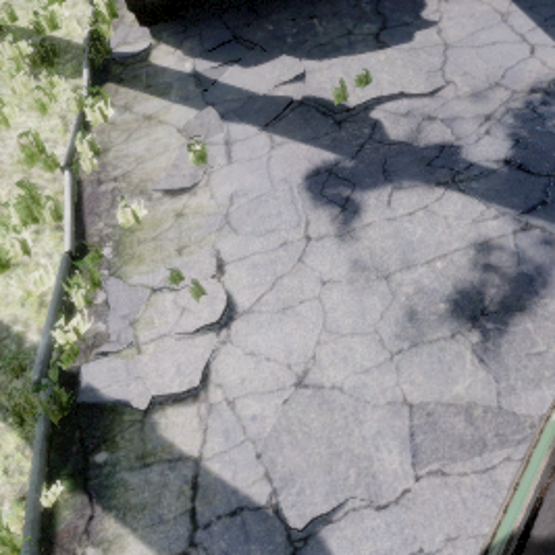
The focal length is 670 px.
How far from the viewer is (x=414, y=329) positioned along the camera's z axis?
5.92 meters

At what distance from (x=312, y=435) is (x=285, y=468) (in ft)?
1.05

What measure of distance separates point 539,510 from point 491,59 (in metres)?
7.09

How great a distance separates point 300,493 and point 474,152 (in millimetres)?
3955

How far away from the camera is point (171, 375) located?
605 centimetres

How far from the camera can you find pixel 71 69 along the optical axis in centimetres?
995

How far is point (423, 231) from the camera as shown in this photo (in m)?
6.57

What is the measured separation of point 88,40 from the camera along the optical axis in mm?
10230

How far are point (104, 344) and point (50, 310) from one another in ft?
2.33

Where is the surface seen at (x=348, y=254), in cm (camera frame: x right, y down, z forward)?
(69, -26, 657)

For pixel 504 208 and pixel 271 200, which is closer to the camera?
pixel 504 208

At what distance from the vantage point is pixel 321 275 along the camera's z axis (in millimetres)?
6482

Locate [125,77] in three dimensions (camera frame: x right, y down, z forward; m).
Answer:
(-2.25, -2.96, 9.49)

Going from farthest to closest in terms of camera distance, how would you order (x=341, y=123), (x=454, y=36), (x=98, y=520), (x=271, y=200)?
(x=454, y=36) > (x=341, y=123) > (x=271, y=200) > (x=98, y=520)

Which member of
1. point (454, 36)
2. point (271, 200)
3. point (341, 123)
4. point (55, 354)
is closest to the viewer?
point (55, 354)

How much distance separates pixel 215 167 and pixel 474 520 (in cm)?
457

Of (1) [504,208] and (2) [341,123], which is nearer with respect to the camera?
(1) [504,208]

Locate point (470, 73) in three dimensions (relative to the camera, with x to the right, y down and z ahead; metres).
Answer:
(2.45, -2.57, 8.00)

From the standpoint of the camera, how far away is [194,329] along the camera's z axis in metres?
6.32

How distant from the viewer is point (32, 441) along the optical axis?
600 cm

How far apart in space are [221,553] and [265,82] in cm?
571

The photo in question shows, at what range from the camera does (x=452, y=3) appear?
9154 mm

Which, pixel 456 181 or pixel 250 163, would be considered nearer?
pixel 456 181
